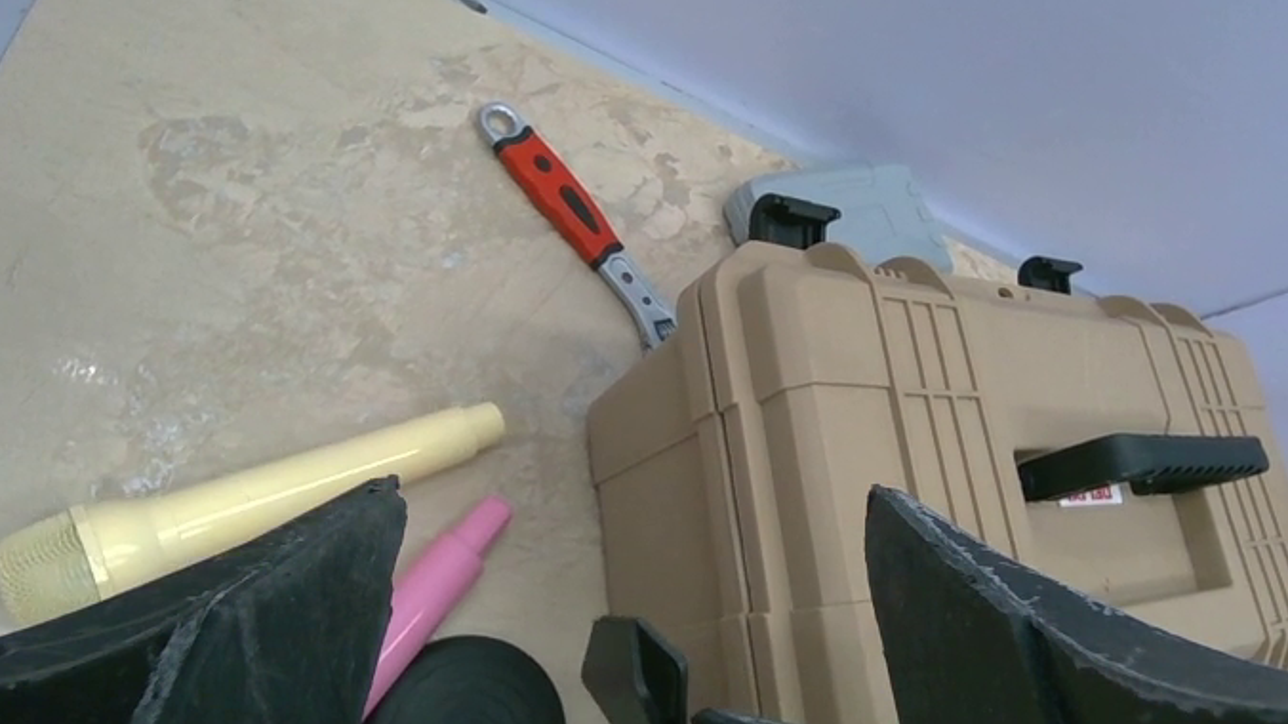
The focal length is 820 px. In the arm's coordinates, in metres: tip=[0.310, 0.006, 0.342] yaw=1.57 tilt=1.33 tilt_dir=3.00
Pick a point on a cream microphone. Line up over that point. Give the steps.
Cream microphone: at (113, 543)
Going straight down, the gripper lands at: (332, 661)
Gap right in the picture ≈ -0.102 m
Gap up in the picture ≈ 0.037 m
Picture right, in the arm's axes = (cos(yaw), sin(yaw)) = (cos(1.57), sin(1.57)) = (0.001, 1.000)
Picture up, in the arm's axes = (-sin(yaw), cos(yaw)) = (-1.000, 0.001)
Move = gap right × picture right + gap up × picture up = -0.102 × (0.001, 1.000) + 0.037 × (-1.000, 0.001) = (-0.037, -0.102) m
Target = tip + move = (0.310, 0.006) + (-0.037, -0.102) = (0.273, -0.096) m
Length of the move = √((-0.037)² + (-0.102)²) = 0.109 m
Already lined up (within 0.02 m)? 0.109 ≥ 0.02, so no
